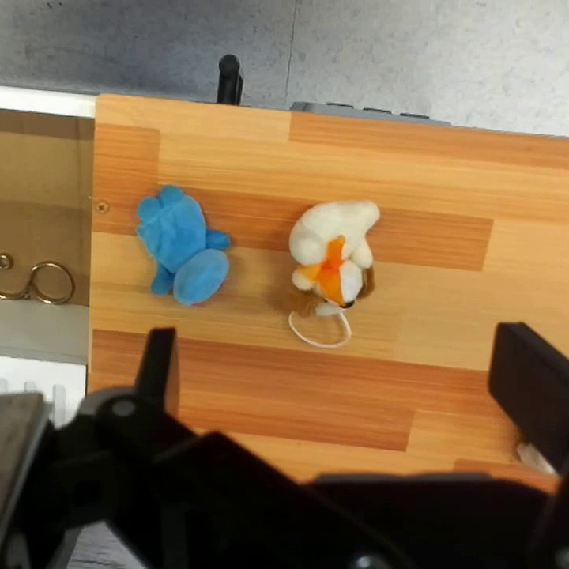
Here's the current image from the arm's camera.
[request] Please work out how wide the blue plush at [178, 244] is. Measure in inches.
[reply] 1.8 inches
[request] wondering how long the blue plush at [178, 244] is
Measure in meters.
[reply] 0.070 meters
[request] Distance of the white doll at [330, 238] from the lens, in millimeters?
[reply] 334 millimeters
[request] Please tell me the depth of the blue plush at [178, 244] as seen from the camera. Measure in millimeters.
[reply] 323 millimeters
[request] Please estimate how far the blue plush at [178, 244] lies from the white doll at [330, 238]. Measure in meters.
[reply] 0.087 meters
